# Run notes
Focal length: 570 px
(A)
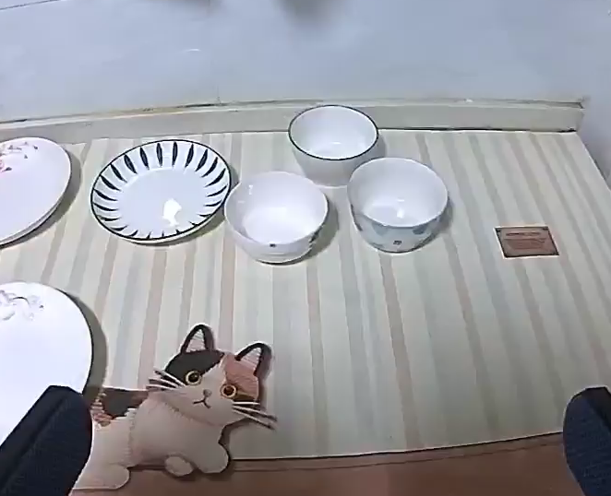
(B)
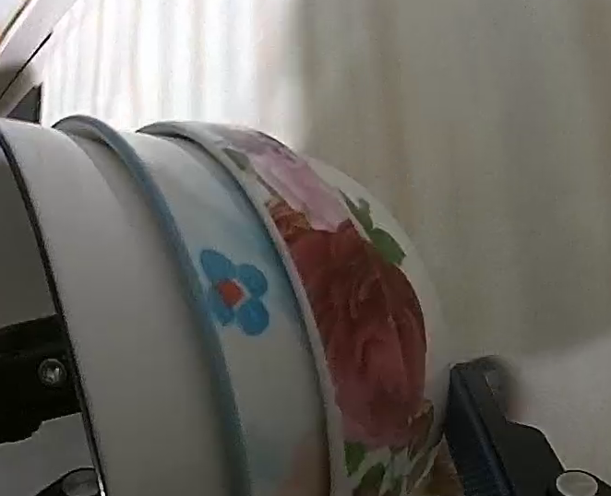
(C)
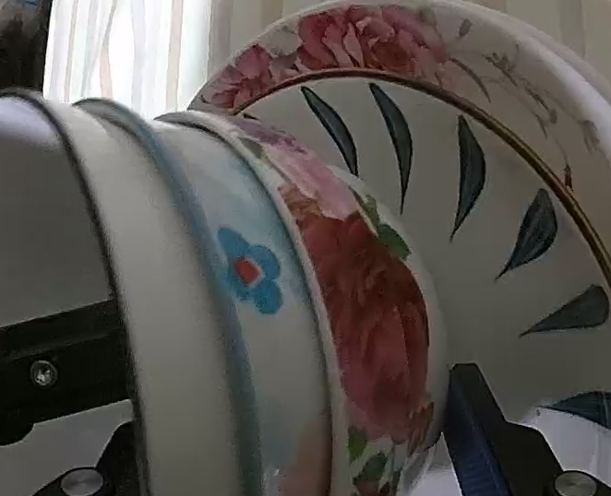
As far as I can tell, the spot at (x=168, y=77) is 282mm from the camera.
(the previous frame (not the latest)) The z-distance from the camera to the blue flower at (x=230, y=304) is 77mm.
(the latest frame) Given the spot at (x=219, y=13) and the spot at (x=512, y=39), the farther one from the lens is the spot at (x=219, y=13).
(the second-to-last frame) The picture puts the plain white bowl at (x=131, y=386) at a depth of 68mm.
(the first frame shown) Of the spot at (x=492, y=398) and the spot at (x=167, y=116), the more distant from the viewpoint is the spot at (x=167, y=116).
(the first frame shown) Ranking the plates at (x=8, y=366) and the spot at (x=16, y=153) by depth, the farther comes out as the spot at (x=16, y=153).
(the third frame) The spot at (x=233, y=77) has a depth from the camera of 167mm.
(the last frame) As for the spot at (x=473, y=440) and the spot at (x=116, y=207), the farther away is the spot at (x=473, y=440).
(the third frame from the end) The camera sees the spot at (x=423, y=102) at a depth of 800mm.
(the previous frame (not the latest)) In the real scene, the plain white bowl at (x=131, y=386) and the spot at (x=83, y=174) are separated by 32mm, point to point.
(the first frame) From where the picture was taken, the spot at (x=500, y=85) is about 784mm away.
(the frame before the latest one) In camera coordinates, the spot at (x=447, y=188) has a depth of 218mm.
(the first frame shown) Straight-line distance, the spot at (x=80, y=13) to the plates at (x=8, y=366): 454mm.
